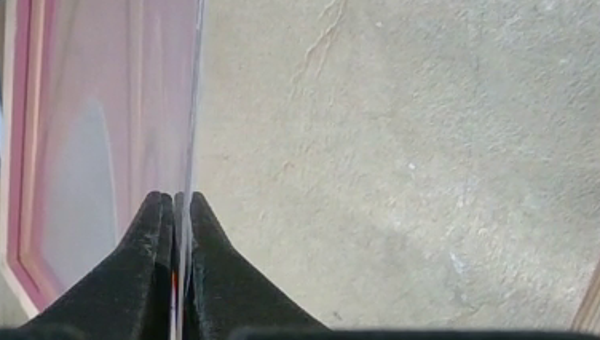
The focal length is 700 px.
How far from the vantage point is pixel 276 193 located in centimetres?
24.6

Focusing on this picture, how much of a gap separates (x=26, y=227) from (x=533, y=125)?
0.326 metres

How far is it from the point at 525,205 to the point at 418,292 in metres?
0.044

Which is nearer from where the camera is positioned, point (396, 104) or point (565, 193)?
point (565, 193)

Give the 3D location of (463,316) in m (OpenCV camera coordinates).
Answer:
(0.043, 0.039, 0.198)

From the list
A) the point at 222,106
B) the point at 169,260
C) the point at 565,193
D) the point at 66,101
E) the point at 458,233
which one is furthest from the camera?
the point at 66,101

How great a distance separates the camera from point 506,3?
0.567 feet

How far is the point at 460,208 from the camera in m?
0.192

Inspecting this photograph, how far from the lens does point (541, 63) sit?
0.169m

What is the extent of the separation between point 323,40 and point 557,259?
0.300ft

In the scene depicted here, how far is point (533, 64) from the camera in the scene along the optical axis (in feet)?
0.560

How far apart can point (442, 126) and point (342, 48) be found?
0.041 meters

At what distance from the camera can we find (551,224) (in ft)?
0.573

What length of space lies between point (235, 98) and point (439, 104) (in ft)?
0.288

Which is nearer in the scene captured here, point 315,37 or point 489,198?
point 489,198

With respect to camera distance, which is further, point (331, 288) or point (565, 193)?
point (331, 288)

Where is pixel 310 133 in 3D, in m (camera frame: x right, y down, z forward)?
(0.002, -0.012, 0.229)

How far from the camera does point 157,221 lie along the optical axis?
0.388ft

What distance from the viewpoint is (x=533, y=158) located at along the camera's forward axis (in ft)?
0.574

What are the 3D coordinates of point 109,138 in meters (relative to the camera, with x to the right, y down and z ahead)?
(-0.094, -0.016, 0.330)

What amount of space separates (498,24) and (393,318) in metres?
0.091

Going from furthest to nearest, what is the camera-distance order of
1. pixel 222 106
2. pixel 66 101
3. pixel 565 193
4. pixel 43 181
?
1. pixel 43 181
2. pixel 66 101
3. pixel 222 106
4. pixel 565 193

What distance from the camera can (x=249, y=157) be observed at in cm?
25.3
